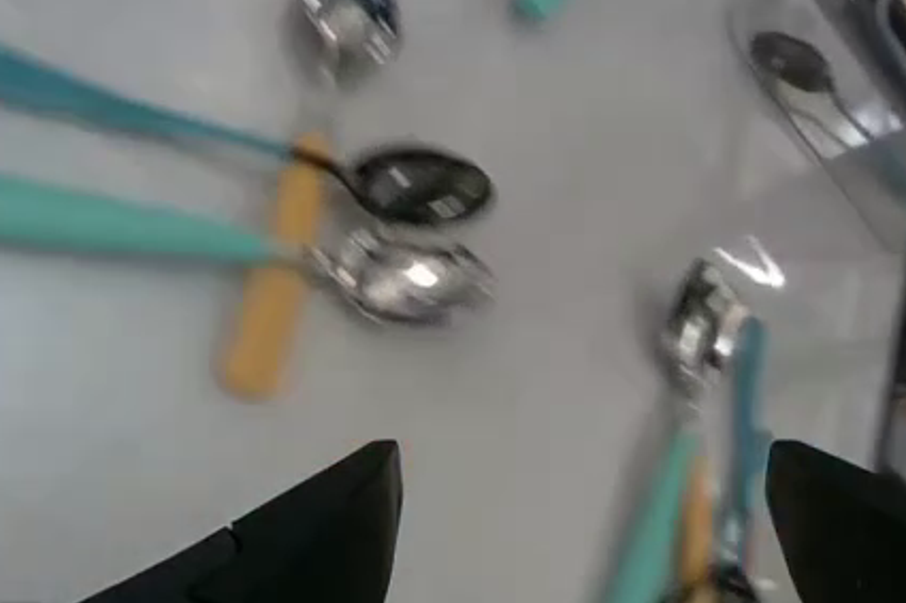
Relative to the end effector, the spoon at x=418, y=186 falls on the left.
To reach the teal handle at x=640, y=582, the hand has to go right.
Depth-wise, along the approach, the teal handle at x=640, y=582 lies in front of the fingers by 16 cm.
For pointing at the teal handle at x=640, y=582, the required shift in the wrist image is down.
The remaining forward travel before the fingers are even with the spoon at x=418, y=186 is 16 cm.
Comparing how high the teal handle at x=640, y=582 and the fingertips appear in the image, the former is lower.
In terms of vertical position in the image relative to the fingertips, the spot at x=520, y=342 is further up.
